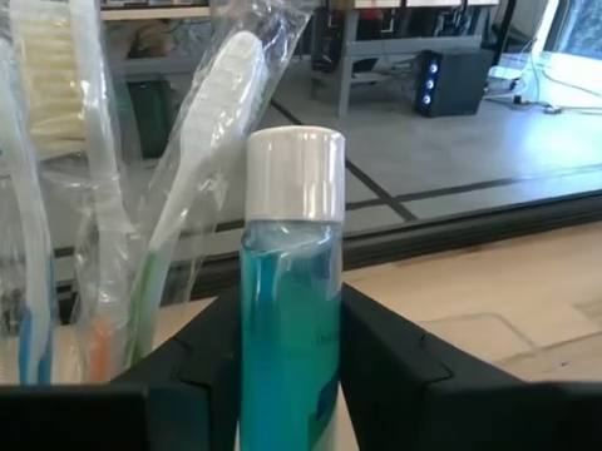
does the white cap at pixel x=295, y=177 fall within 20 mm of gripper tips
No.

